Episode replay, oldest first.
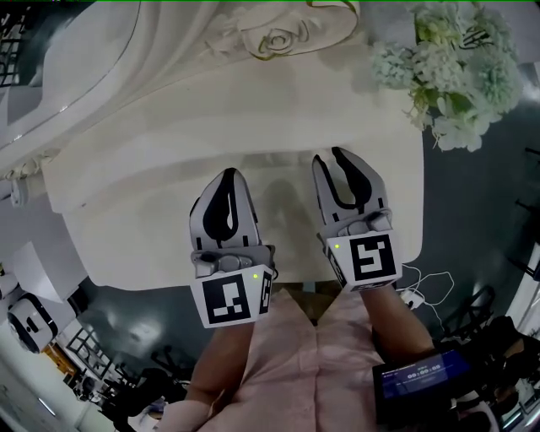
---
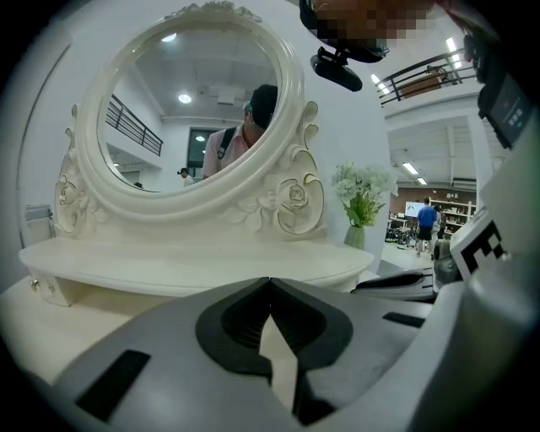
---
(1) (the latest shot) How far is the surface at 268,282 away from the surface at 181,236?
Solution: approx. 18.6 cm
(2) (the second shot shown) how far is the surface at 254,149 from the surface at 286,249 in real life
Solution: approx. 18.8 cm
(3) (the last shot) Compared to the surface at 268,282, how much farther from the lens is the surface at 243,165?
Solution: approx. 10.9 cm
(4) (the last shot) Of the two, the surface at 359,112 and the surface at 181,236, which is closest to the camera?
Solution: the surface at 181,236
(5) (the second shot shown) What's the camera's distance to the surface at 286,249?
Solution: approx. 22.9 cm
